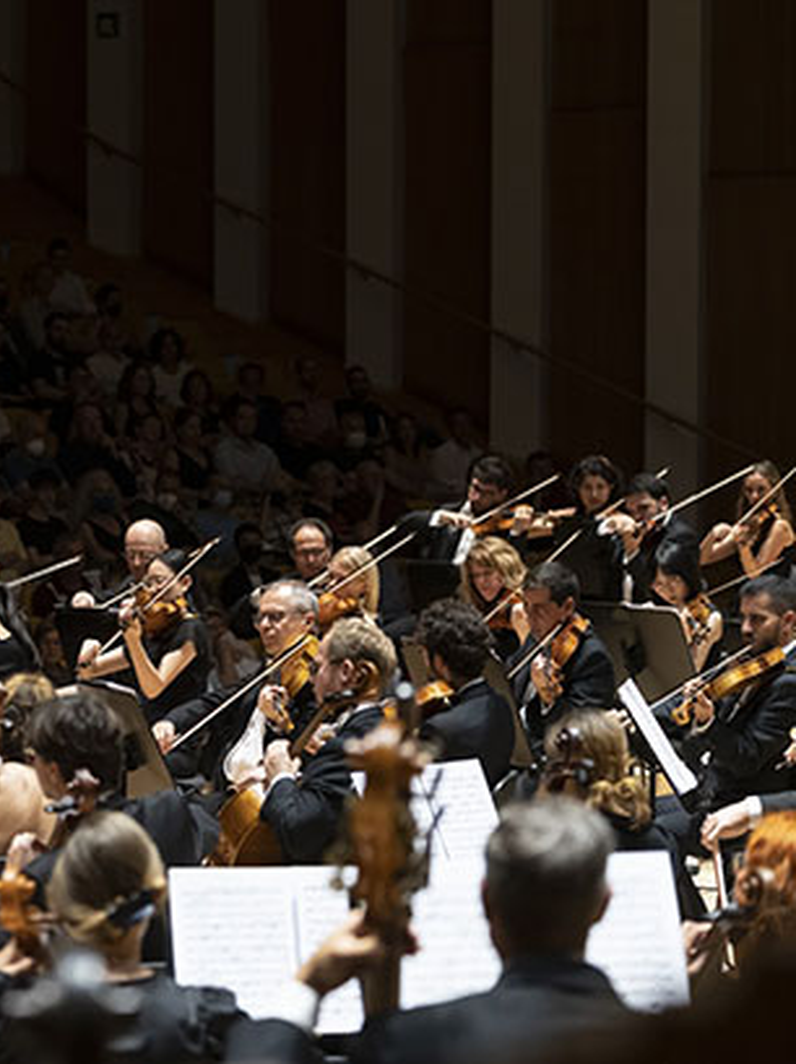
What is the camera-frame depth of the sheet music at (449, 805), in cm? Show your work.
Opposite edges: (454, 761), (454, 863)
Actual size parallel to the image plane ≈ 21.3 cm
Apparent size = 863 - 761 = 102 px
Focal length ≈ 4570 px
Depth = focal length · actual size / apparent size = 4570 · 21.3 / 102 = 954.3 cm
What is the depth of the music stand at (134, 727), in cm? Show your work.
Opposite edges: (92, 682), (159, 793)
Actual size parallel to the image plane ≈ 33.1 cm
Apparent size = √((159 - 92)² + (793 - 682)²) = 130 px
Depth = focal length · actual size / apparent size = 4570 · 33.1 / 130 = 1163.6 cm
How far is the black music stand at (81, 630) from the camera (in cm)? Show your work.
Opposite edges: (54, 627), (119, 627)
Actual size parallel to the image plane ≈ 22.0 cm
Apparent size = 119 - 54 = 65 px
Depth = focal length · actual size / apparent size = 4570 · 22.0 / 65 = 1546.8 cm
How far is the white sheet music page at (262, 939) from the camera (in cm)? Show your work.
Opposite edges: (170, 914), (349, 914)
Actual size parallel to the image plane ≈ 28.8 cm
Apparent size = 349 - 170 = 179 px
Depth = focal length · actual size / apparent size = 4570 · 28.8 / 179 = 735.3 cm
